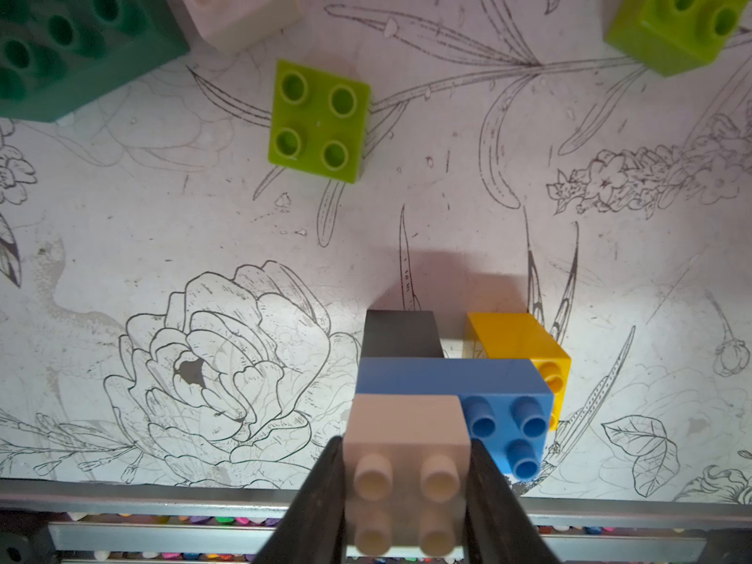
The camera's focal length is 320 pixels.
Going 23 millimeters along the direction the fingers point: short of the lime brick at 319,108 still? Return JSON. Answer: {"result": true}
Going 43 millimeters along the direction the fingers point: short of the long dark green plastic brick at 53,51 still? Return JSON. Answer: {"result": true}
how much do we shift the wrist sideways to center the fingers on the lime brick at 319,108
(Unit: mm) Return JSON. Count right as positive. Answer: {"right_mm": -30}
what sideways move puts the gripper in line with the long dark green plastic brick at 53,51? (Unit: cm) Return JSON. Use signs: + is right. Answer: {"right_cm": -11}
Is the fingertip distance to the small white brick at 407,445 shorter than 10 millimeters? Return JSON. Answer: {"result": false}
